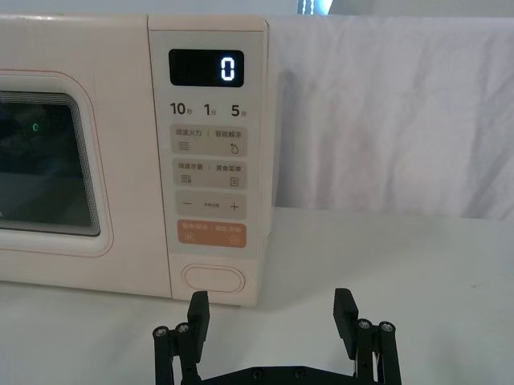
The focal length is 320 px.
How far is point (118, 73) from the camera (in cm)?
22.7
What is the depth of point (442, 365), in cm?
25.8
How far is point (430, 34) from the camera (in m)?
0.49
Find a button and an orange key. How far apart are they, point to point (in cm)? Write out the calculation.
Button: pixel (213, 278), depth ≈ 28.6 cm
Orange key: pixel (213, 234), depth ≈ 26.8 cm
Gap across the image ≈ 4.2 cm
Depth gap = 28.6 − 26.8 = 1.8 cm
Straight-line distance = √(gap across the image² + depth gap²) = √(4.2² + 1.8²) = 4.6 cm
